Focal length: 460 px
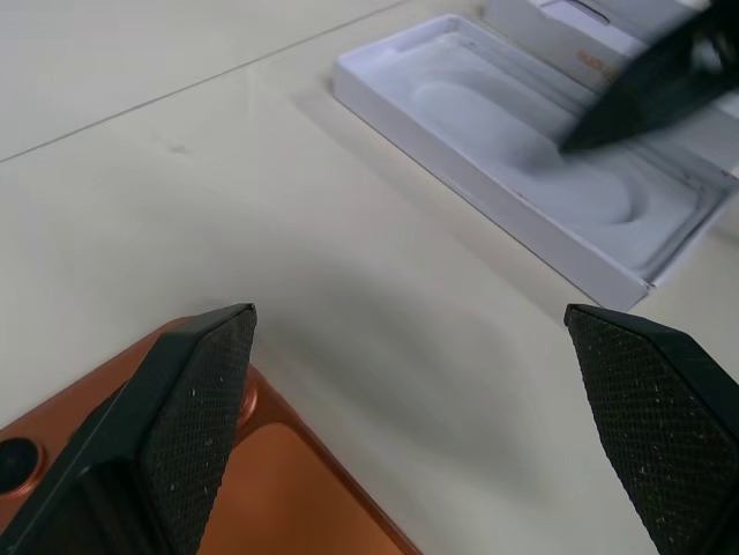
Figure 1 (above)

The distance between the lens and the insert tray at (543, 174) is 22.4 cm.
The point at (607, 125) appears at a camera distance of 17.2 cm.
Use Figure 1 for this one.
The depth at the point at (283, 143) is 22.0 cm.
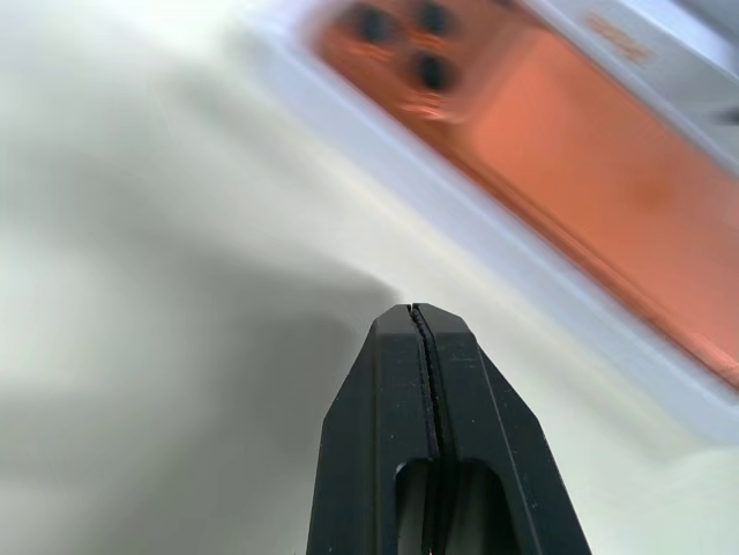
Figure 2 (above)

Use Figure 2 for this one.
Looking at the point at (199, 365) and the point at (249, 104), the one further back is the point at (249, 104).
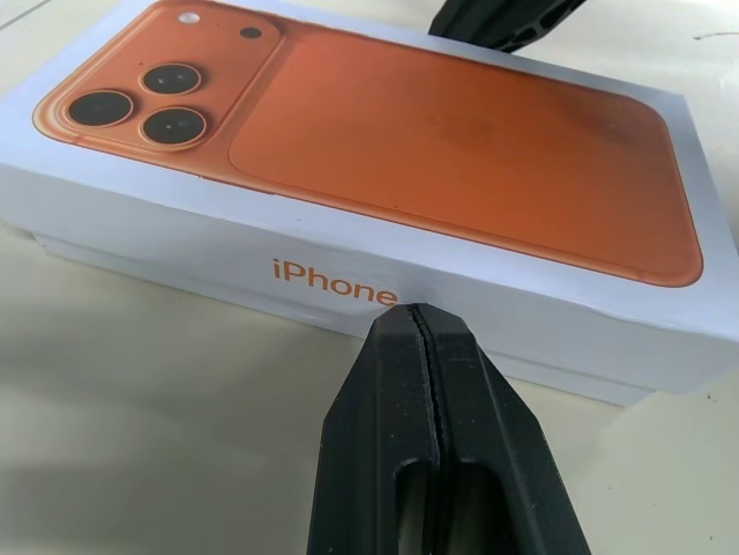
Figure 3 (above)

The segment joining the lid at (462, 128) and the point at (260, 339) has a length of 7.6 cm.
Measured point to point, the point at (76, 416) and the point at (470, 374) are 9.2 cm apart.
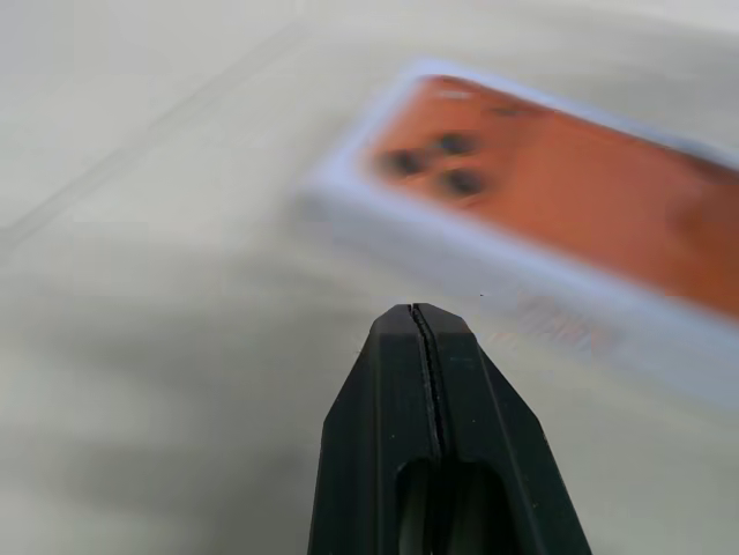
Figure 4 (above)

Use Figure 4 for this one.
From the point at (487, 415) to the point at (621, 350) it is 10.5 cm.
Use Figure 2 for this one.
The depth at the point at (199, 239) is 10.8 cm.
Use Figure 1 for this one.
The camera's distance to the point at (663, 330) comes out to 7.7 cm.
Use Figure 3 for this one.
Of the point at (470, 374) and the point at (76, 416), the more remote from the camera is the point at (76, 416).
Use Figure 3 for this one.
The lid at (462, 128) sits 11.7 cm from the camera.
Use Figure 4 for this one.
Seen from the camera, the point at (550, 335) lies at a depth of 14.6 cm.
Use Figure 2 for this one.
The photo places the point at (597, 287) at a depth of 11.6 cm.
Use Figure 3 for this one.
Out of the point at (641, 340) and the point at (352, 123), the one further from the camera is the point at (352, 123).
